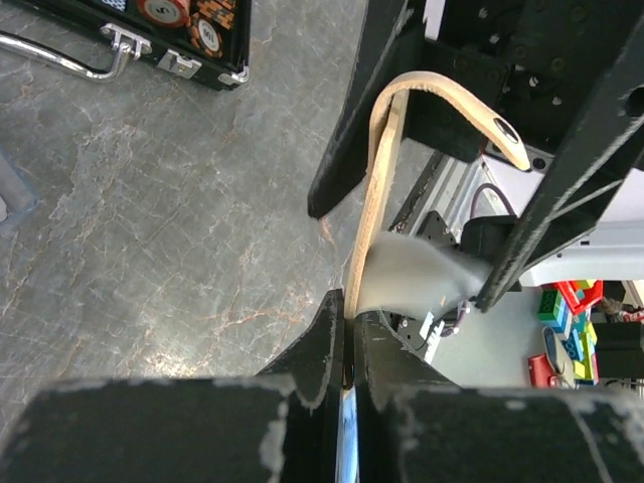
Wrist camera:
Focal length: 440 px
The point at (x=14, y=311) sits 29.3 cm from the camera.
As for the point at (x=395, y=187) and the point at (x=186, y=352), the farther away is the point at (x=395, y=187).
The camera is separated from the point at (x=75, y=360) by 30.9 cm.
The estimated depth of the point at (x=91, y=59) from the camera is 35.2 cm.
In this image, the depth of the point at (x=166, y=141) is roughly 38.1 cm.
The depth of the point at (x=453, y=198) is 67.1 cm.
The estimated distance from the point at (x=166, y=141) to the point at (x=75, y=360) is 18.5 cm.
